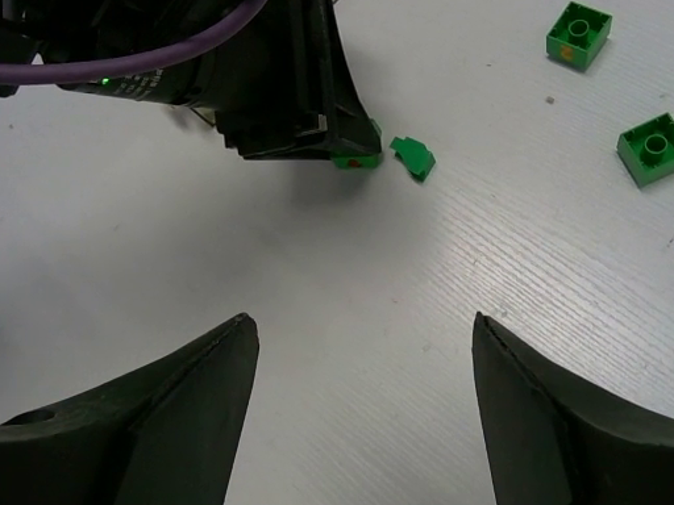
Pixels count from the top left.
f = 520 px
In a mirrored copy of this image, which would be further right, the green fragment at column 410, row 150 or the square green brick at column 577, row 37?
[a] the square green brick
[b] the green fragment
[b] the green fragment
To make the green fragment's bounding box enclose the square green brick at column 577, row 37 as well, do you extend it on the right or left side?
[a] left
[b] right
[b] right
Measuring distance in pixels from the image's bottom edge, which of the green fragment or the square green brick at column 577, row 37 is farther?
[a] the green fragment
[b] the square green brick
[b] the square green brick
